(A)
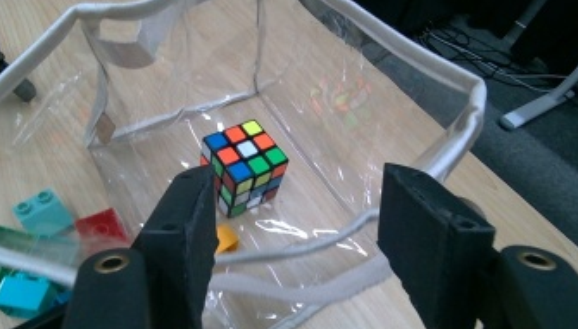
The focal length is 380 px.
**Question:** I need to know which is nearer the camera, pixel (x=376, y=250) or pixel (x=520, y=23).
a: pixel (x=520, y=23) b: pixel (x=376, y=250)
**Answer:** b

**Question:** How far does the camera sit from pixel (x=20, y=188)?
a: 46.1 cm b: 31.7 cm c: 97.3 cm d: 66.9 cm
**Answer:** b

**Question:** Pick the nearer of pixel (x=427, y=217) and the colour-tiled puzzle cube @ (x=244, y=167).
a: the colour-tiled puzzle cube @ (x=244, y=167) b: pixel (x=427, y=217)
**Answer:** b

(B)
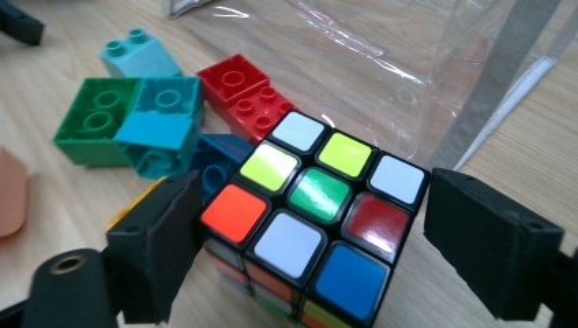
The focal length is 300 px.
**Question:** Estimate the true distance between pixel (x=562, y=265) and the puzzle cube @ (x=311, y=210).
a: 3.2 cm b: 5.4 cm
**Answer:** b

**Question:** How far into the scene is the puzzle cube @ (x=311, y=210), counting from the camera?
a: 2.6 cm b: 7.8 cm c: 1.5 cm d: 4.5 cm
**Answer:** b

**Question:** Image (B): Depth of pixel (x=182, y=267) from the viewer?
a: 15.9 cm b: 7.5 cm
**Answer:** b

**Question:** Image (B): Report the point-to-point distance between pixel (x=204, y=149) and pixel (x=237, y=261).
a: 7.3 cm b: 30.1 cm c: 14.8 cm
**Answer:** a

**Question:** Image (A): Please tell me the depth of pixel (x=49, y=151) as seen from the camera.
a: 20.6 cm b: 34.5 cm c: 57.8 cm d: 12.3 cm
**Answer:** b

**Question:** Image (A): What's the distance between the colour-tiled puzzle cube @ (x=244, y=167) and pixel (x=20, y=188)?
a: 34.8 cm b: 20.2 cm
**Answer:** b

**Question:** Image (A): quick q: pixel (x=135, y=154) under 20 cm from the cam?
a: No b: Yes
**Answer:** a

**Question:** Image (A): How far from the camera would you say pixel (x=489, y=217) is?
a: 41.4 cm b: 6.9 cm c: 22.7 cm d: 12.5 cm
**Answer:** a

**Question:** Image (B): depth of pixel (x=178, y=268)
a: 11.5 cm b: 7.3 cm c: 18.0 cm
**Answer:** b

